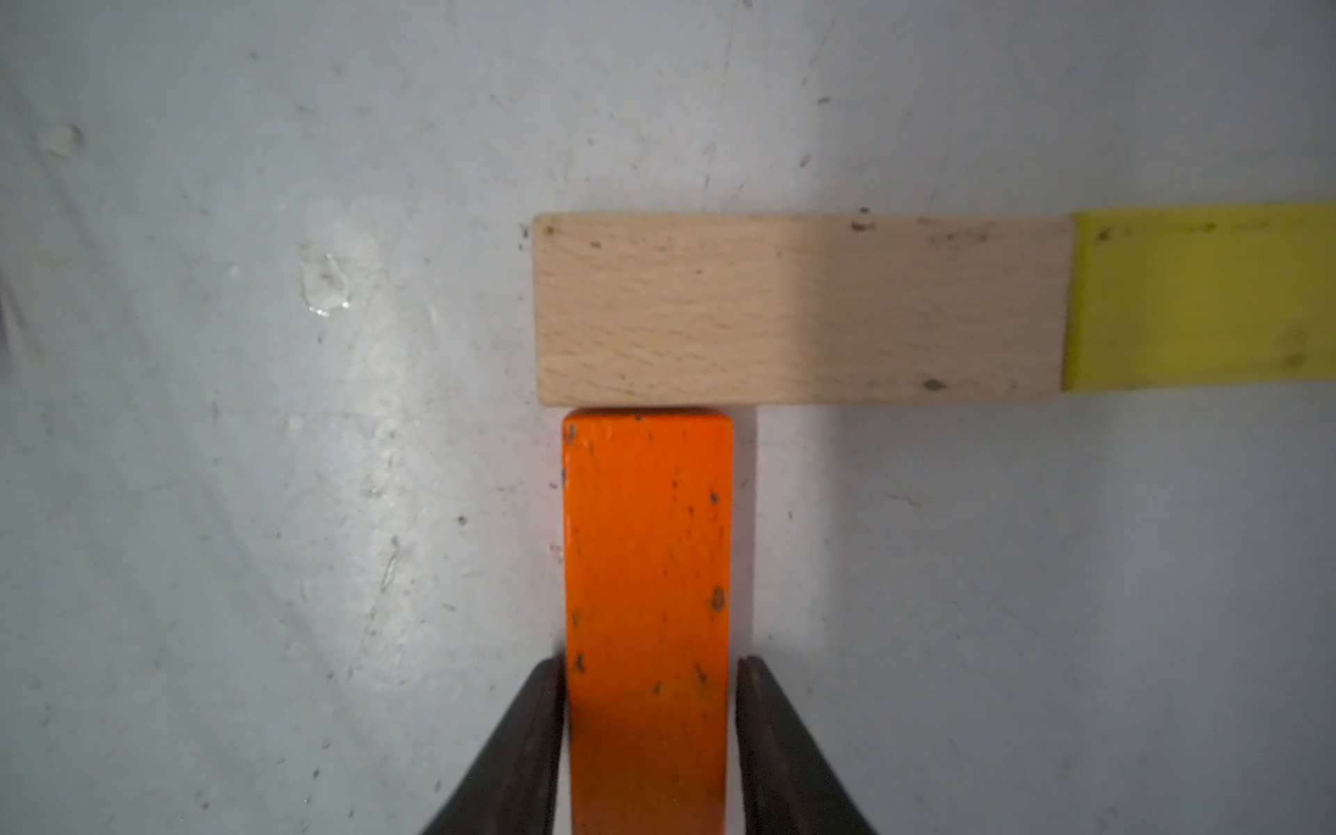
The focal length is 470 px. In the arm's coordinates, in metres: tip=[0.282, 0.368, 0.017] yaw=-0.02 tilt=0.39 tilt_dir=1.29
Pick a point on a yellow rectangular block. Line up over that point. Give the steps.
Yellow rectangular block: at (1202, 297)
Where the gripper would land: (651, 683)
Error right in the picture ≈ 0.089 m
Error up in the picture ≈ 0.071 m
Picture right, in the arm's axes = (cos(yaw), sin(yaw)) = (cos(-0.02), sin(-0.02)) = (1.000, -0.020)
Picture up, in the arm's axes = (-sin(yaw), cos(yaw)) = (0.020, 1.000)
Move = error right × picture right + error up × picture up = 0.089 × (1.000, -0.020) + 0.071 × (0.020, 1.000) = (0.090, 0.069) m
New position = tip + move = (0.282, 0.368) + (0.090, 0.069) = (0.372, 0.437) m
Distance to move = √(0.090² + 0.069²) = 0.113 m
Lined up before moving (within 0.02 m)? 0.113 ≥ 0.02, so no
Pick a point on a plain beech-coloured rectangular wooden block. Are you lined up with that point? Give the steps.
Plain beech-coloured rectangular wooden block: at (794, 311)
Where the gripper would land: (651, 683)
Error right in the picture ≈ 0.021 m
Error up in the picture ≈ 0.067 m
Picture right, in the arm's axes = (cos(yaw), sin(yaw)) = (cos(-0.02), sin(-0.02)) = (1.000, -0.020)
Picture up, in the arm's axes = (-sin(yaw), cos(yaw)) = (0.020, 1.000)
Move = error right × picture right + error up × picture up = 0.021 × (1.000, -0.020) + 0.067 × (0.020, 1.000) = (0.022, 0.067) m
New position = tip + move = (0.282, 0.368) + (0.022, 0.067) = (0.304, 0.435) m
Distance to move = √(0.022² + 0.067²) = 0.071 m
Lined up (within 0.02 m)? 0.071 ≥ 0.02, so no
